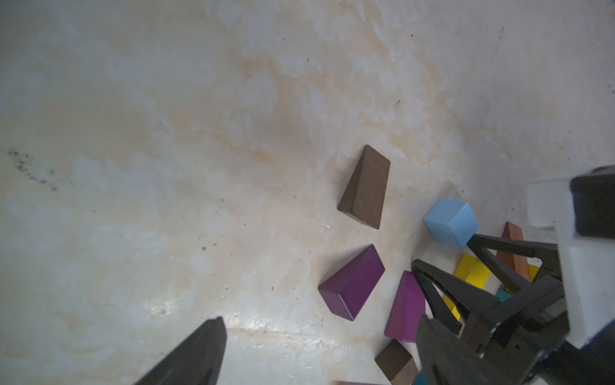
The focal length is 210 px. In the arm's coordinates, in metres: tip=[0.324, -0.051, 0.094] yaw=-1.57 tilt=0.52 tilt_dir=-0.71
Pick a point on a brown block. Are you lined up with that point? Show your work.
Brown block: at (362, 202)
Where the gripper would land: (278, 262)
Gap right in the picture ~ 0.063 m
Gap up in the picture ~ 0.045 m
Picture right, in the arm's axes = (cos(yaw), sin(yaw)) = (cos(-1.57), sin(-1.57)) = (0.001, -1.000)
Picture up, in the arm's axes = (-sin(yaw), cos(yaw)) = (1.000, 0.001)
Move = gap right * picture right + gap up * picture up = 0.063 * (0.001, -1.000) + 0.045 * (1.000, 0.001) = (0.045, -0.063) m
Target = tip + move = (0.324, -0.051) + (0.045, -0.063) = (0.369, -0.114) m
Distance to move = sqrt(0.045**2 + (-0.063)**2) = 0.077 m
Lined up (within 0.02 m)? 0.077 >= 0.02, so no
